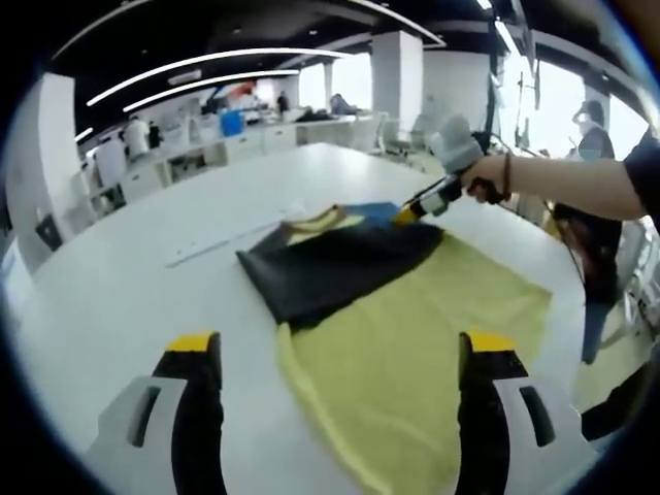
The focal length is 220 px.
Euclidean distance the surface at (227, 223) to the surface at (190, 159) (centimetres): 440
the surface at (403, 147) z distance from camera (centimetres): 310
the surface at (227, 223) compared to the surface at (304, 237), nearer: surface at (304, 237)
